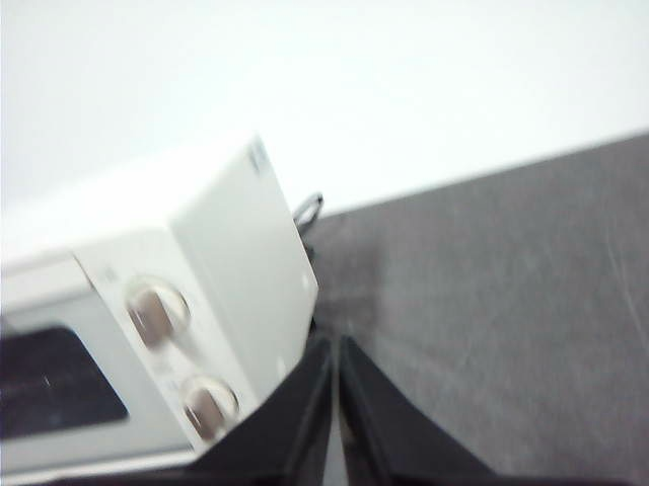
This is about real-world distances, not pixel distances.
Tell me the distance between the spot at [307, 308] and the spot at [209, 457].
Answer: 36.9cm
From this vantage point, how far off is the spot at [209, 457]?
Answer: 7.1cm
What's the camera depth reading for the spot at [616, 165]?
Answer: 59.8cm
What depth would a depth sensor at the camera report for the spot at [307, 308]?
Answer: 43.8cm
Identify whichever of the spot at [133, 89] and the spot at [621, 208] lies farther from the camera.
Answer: the spot at [133, 89]
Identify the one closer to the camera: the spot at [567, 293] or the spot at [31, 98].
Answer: the spot at [567, 293]
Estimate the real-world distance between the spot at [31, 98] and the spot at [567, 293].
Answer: 80.7cm
